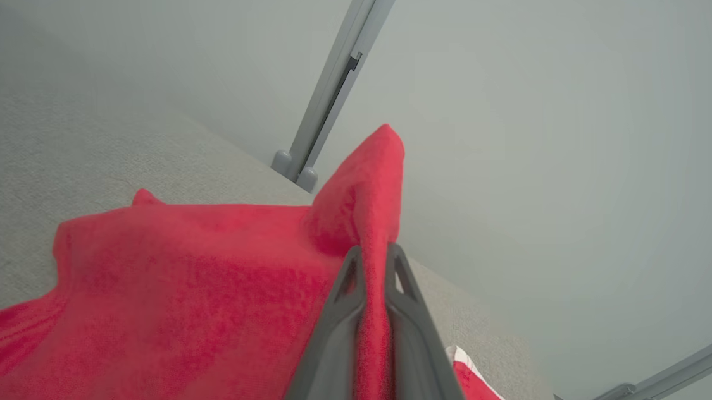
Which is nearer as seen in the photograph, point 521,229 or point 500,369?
point 500,369

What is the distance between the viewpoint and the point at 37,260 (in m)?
0.178

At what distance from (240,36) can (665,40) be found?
73.9cm

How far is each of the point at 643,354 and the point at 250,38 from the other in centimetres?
111.2

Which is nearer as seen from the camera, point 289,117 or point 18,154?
point 18,154

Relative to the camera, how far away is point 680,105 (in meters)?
0.484

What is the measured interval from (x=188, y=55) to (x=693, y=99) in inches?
37.18

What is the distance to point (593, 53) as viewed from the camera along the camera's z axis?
49.8 cm

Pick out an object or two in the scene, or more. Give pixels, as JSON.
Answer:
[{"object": "cloth", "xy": [185, 301]}]

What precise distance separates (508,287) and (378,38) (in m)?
0.593

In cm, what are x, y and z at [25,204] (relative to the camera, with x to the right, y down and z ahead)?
(-21.3, 0.3, 20.1)

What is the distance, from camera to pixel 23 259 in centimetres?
17.5

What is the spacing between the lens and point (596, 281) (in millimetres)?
628

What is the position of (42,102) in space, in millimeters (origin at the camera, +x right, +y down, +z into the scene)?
(-284, -89, 289)

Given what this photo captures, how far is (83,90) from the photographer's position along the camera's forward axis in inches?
13.29

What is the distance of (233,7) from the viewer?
639 mm

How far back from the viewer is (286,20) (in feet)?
2.038

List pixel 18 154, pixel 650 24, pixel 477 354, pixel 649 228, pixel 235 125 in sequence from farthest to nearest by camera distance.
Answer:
pixel 235 125, pixel 649 228, pixel 650 24, pixel 477 354, pixel 18 154
